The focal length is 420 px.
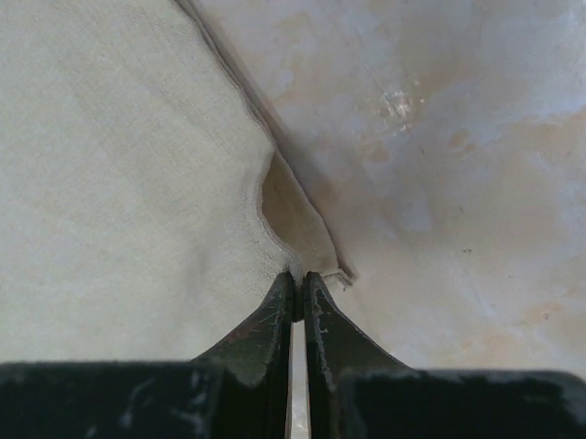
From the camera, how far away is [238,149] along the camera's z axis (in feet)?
0.556

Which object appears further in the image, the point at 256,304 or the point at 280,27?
the point at 256,304

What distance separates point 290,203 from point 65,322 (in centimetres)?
20.2

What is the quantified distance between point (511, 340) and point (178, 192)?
5.97 inches

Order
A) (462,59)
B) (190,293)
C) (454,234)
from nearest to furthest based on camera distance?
(462,59)
(454,234)
(190,293)

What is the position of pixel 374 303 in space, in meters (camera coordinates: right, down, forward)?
(0.035, 0.035, 0.174)

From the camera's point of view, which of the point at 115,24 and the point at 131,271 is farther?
the point at 131,271

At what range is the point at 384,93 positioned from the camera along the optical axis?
0.450ft

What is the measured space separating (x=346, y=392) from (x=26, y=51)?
22.2cm

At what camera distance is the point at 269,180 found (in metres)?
0.169

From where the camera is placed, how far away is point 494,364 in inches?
6.39

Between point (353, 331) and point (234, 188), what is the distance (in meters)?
0.102

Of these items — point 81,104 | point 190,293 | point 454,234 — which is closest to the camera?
point 454,234

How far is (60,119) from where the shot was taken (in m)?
0.204

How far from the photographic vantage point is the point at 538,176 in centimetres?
12.7

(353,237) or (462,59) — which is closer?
(462,59)

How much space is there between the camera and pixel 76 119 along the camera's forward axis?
7.87 inches

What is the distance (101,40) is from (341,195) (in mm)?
117

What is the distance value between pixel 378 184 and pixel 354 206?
1.4cm

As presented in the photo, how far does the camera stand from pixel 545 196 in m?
0.129

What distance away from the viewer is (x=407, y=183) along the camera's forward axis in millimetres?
146

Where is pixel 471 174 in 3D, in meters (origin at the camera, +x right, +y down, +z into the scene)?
(0.059, -0.015, 0.136)

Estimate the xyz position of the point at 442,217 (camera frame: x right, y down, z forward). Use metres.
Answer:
(0.053, -0.001, 0.146)
